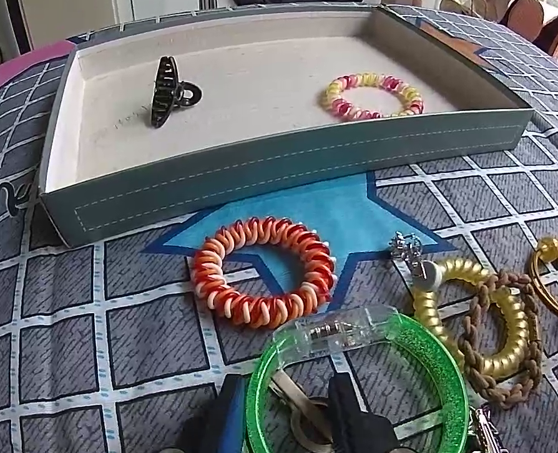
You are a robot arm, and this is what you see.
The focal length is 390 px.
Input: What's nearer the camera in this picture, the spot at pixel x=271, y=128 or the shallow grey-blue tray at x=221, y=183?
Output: Checking the spot at pixel x=271, y=128 against the shallow grey-blue tray at x=221, y=183, the one with less depth is the shallow grey-blue tray at x=221, y=183.
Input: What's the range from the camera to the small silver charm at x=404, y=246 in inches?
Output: Along the camera's viewing axis, the small silver charm at x=404, y=246 is 6 inches out.
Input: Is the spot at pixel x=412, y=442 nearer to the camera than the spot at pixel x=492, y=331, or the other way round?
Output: Between the spot at pixel x=412, y=442 and the spot at pixel x=492, y=331, the nearer to the camera turns out to be the spot at pixel x=412, y=442.
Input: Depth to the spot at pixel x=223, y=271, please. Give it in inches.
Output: The spot at pixel x=223, y=271 has a depth from the camera of 6 inches.
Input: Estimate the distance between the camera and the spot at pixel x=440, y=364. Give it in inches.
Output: In this image, the depth of the spot at pixel x=440, y=364 is roughly 5 inches.
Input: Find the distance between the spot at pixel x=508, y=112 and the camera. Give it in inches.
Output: The spot at pixel x=508, y=112 appears at a camera distance of 8 inches.
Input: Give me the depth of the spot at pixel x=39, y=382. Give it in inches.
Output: The estimated depth of the spot at pixel x=39, y=382 from the camera is 5 inches.
